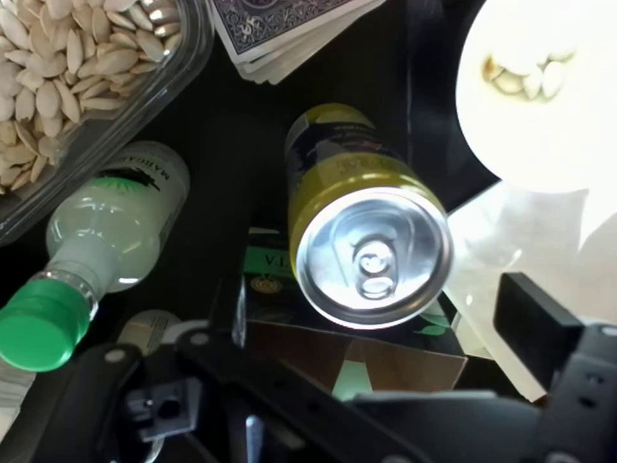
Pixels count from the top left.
| d(the green-capped bottle near (108, 225), the can near (371, 256)) | 11.0 centimetres. |
| pixel (33, 199) ↔ pixel (231, 321) distance | 16.2 centimetres. |
| the green-capped bottle near (108, 225) vs the can near (371, 256) closest | The can. |
| shallower of pixel (23, 207) and pixel (231, 321) | Pixel (231, 321). |
| pixel (12, 159) depth estimate | 24.0 centimetres. |
| which farther pixel (123, 256) or pixel (585, 165) | Pixel (585, 165). |
| distance pixel (23, 207) to pixel (585, 165) | 28.8 centimetres. |
| pixel (123, 256) → pixel (12, 159) length | 10.5 centimetres. |
